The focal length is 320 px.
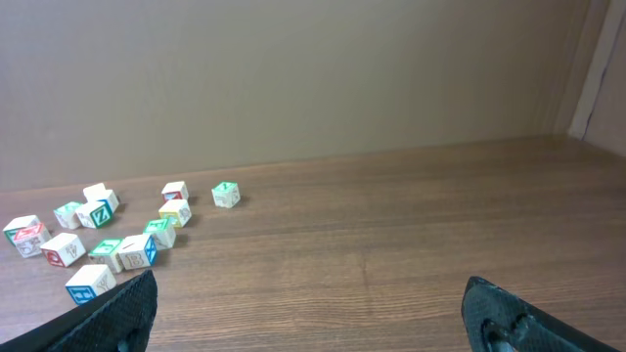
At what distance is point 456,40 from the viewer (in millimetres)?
554

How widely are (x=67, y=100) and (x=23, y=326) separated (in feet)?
1.30

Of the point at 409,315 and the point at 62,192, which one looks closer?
the point at 409,315

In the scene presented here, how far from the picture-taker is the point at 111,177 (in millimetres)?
630

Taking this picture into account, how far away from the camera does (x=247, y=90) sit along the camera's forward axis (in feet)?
1.87

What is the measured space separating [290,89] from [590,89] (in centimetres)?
56.6

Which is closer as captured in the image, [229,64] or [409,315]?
[409,315]

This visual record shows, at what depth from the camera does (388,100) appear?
59.5 cm

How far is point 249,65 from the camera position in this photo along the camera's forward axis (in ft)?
1.81

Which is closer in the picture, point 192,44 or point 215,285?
point 215,285

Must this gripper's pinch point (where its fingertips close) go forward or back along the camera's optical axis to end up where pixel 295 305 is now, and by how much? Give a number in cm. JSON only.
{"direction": "forward", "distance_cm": 22.1}

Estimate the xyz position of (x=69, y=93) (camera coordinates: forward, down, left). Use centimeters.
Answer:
(55.3, -14.4, 42.3)

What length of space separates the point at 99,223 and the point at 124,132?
0.19m

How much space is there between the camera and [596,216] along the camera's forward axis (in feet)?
1.31

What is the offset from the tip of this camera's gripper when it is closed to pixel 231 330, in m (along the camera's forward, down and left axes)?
(0.201, 0.111, 0.074)

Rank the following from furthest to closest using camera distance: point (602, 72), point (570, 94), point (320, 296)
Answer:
point (570, 94)
point (602, 72)
point (320, 296)

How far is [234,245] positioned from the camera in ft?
1.34

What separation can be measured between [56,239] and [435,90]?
0.64 meters

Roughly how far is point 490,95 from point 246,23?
46.7 cm

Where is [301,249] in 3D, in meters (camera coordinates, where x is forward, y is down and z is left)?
(0.392, 0.092, 0.010)

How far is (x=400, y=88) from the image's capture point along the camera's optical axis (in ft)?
1.92

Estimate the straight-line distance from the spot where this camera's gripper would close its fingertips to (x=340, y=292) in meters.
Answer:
0.25

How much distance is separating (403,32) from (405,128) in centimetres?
17.5

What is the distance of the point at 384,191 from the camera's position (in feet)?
1.63

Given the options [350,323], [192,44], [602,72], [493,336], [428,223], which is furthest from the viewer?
[602,72]

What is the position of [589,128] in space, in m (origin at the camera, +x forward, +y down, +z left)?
(0.606, -0.090, -0.539)

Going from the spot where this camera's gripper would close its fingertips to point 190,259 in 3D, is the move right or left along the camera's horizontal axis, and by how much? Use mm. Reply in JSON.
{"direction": "left", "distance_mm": 149}
